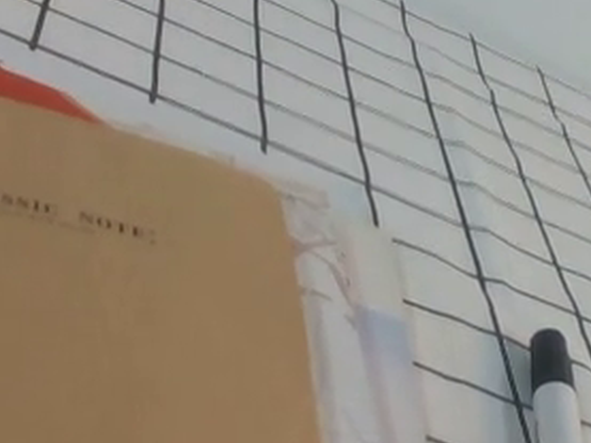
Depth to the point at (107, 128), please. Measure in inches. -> 15.4 in
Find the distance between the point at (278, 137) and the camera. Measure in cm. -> 53.5 cm
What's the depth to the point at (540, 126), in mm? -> 702 mm
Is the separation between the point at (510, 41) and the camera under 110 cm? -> yes
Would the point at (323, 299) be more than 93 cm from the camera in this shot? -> no
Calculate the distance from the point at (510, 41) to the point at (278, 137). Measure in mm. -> 296 mm
